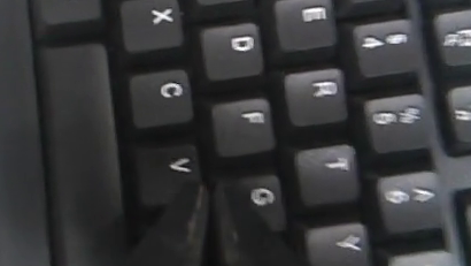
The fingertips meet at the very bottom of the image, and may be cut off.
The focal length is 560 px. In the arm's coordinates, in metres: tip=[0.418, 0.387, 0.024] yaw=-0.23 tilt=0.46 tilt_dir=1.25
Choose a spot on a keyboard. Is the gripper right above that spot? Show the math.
Keyboard: at (239, 48)
Going straight down, the gripper lands at: (206, 242)
Error right in the picture ≈ 0.007 m
Error up in the picture ≈ 0.047 m
Picture right, in the arm's axes = (cos(yaw), sin(yaw)) = (cos(-0.23), sin(-0.23)) = (0.974, -0.228)
Picture up, in the arm's axes = (-sin(yaw), cos(yaw)) = (0.228, 0.974)
Move = error right × picture right + error up × picture up = 0.007 × (0.974, -0.228) + 0.047 × (0.228, 0.974) = (0.018, 0.044) m
Target = tip + move = (0.418, 0.387) + (0.018, 0.044) = (0.436, 0.431) m
Distance to move = √(0.018² + 0.044²) = 0.048 m
Lined up (within 0.02 m)? 0.048 ≥ 0.02, so no
